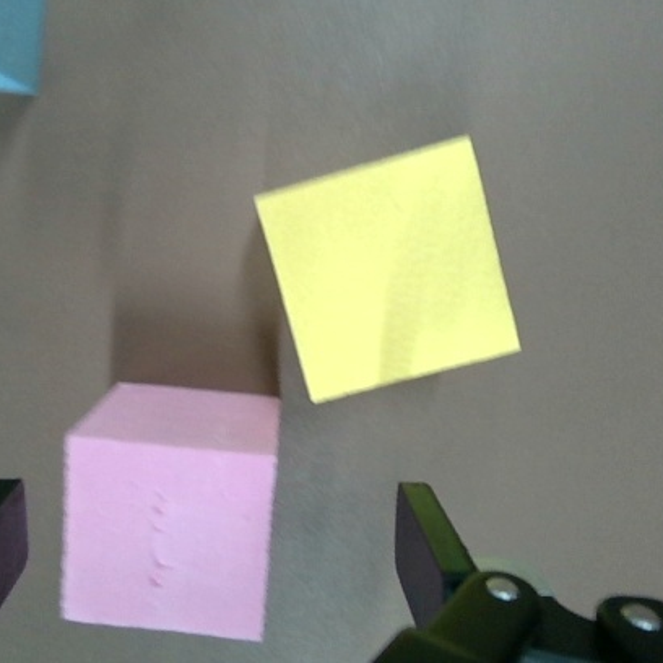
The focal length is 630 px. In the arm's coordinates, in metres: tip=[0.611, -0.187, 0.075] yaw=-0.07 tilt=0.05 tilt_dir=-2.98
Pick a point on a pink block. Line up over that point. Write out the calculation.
Pink block: at (171, 467)
Spot straight below the gripper: (219, 481)
Gap right in the image: about -0.014 m
Gap up in the image: about 0.005 m
Image right, in the arm's axes = (cos(yaw), sin(yaw)) = (cos(-0.07), sin(-0.07)) = (0.998, -0.070)
Image up, in the arm's axes = (-sin(yaw), cos(yaw)) = (0.070, 0.998)
Move = gap right * image right + gap up * image up = -0.014 * (0.998, -0.070) + 0.005 * (0.070, 0.998) = (-0.014, 0.006) m
Goal = tip + move = (0.611, -0.187) + (-0.014, 0.006) = (0.597, -0.181) m
Distance to move = sqrt((-0.014)^2 + 0.006^2) = 0.015 m
Already lined up (within 0.02 m)? 0.015 < 0.02, so yes
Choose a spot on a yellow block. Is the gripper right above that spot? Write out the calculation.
Yellow block: at (387, 268)
Spot straight below the gripper: (219, 481)
Gap right in the image: about 0.049 m
Gap up in the image: about 0.064 m
Image right, in the arm's axes = (cos(yaw), sin(yaw)) = (cos(-0.07), sin(-0.07)) = (0.998, -0.070)
Image up, in the arm's axes = (-sin(yaw), cos(yaw)) = (0.070, 0.998)
Move = gap right * image right + gap up * image up = 0.049 * (0.998, -0.070) + 0.064 * (0.070, 0.998) = (0.053, 0.060) m
Goal = tip + move = (0.611, -0.187) + (0.053, 0.060) = (0.664, -0.127) m
Distance to move = sqrt(0.053^2 + 0.060^2) = 0.080 m
Lined up (within 0.02 m)? 0.080 >= 0.02, so no
